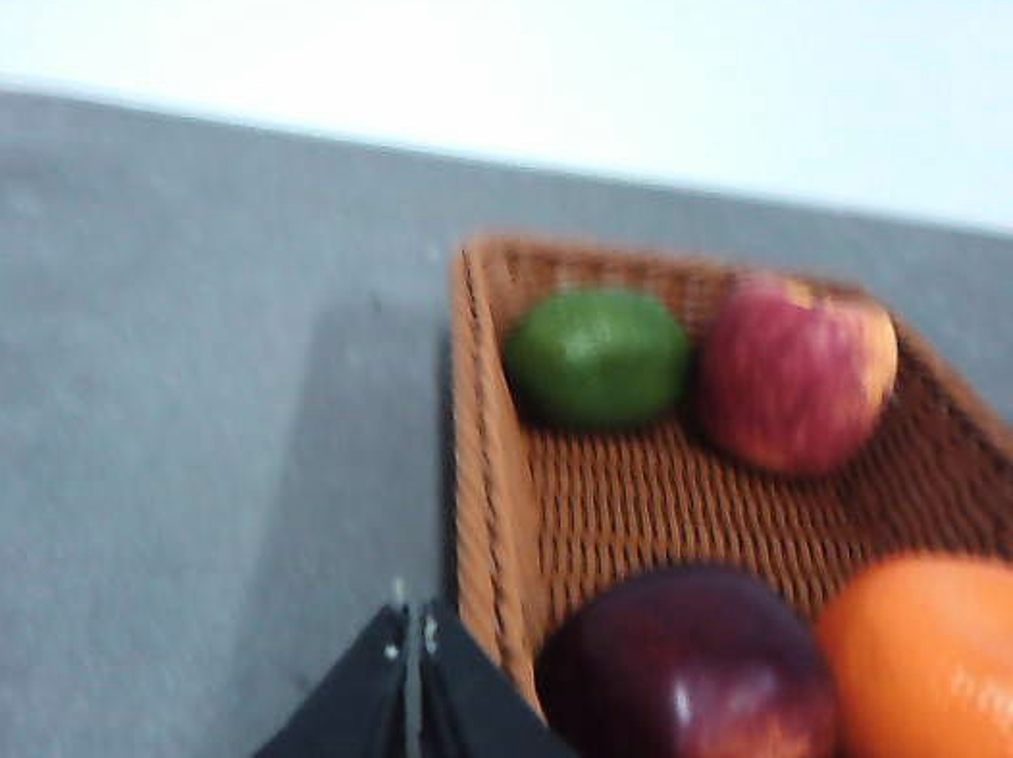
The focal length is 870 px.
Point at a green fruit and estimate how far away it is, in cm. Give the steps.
Location: (599, 356)
Edge pixels: (597, 285), (597, 429)
Apparent span = 429 − 285 = 144 px
Actual span ≈ 5.9 cm
Depth = focal length × actual span ÷ apparent span = 870 × 5.9 ÷ 144 = 35.6 cm
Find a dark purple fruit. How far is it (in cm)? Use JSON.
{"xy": [686, 689], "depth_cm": 18.9}
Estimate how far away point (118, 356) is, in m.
0.388
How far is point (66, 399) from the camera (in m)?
0.356
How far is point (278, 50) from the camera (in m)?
0.675
